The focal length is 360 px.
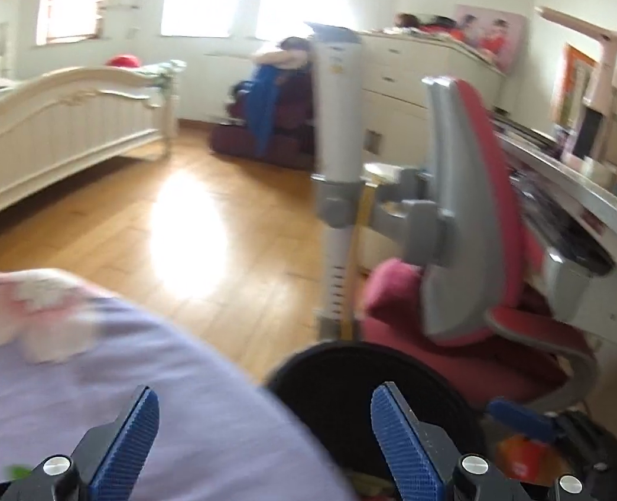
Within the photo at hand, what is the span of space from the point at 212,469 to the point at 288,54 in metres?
2.51

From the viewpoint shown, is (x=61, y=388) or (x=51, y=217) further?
(x=51, y=217)

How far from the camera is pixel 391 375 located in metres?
0.45

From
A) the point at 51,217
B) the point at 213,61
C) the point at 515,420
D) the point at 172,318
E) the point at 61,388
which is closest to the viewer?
the point at 61,388

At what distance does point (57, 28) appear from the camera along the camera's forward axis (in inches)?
100.39

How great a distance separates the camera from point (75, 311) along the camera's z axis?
0.780ft

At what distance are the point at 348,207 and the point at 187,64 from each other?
128.80 inches

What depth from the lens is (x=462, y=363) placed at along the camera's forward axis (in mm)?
503

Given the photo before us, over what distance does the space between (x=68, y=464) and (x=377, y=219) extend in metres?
0.53

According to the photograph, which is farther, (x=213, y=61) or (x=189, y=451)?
(x=213, y=61)

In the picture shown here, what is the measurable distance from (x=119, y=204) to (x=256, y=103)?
1.19m

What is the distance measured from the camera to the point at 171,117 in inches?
93.06

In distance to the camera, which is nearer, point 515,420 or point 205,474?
point 205,474

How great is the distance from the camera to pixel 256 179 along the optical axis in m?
2.23

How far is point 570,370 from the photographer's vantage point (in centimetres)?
43.8

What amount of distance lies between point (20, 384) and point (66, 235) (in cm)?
141.5

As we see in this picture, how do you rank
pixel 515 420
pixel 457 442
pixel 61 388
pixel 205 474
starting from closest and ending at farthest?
1. pixel 205 474
2. pixel 61 388
3. pixel 515 420
4. pixel 457 442

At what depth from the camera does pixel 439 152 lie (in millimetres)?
570

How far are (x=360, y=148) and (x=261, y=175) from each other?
1.81 meters

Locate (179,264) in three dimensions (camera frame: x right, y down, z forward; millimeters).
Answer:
(-474, 47, 1299)

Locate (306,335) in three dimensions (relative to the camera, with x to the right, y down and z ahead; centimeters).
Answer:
(-0.4, 26.0, 110.9)

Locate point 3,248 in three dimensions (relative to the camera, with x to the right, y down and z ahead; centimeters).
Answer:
(-125.1, -6.0, 113.6)

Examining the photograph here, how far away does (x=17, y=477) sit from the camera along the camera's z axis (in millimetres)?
125
